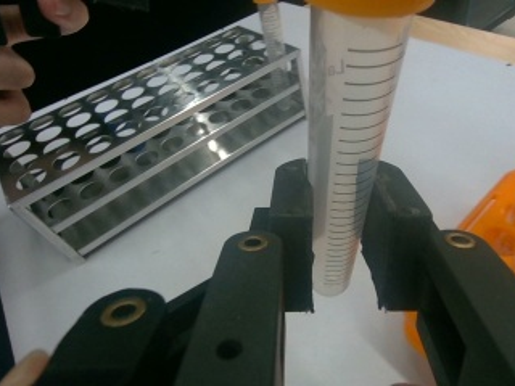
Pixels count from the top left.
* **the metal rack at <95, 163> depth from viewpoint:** 0.239 meters
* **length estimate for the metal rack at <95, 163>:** 0.240 meters
